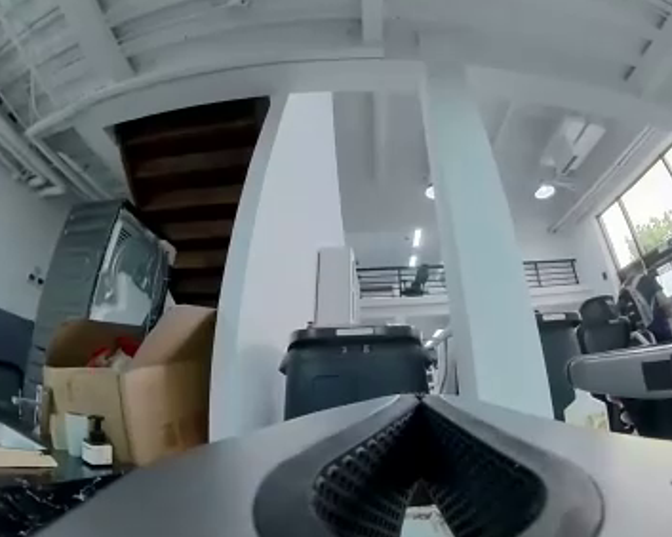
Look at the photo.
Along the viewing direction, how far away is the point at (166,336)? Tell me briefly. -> Depth: 0.92 m.
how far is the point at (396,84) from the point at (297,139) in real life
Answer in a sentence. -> I'd say 0.73 m.
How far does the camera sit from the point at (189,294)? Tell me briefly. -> Estimated at 2.76 m.
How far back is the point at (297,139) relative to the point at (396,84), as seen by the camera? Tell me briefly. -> Close to 0.38 m.
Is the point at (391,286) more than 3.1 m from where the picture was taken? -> yes
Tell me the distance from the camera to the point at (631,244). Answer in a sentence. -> It's 4.25 m away.
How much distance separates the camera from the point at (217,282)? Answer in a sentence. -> I'd estimate 2.69 m.
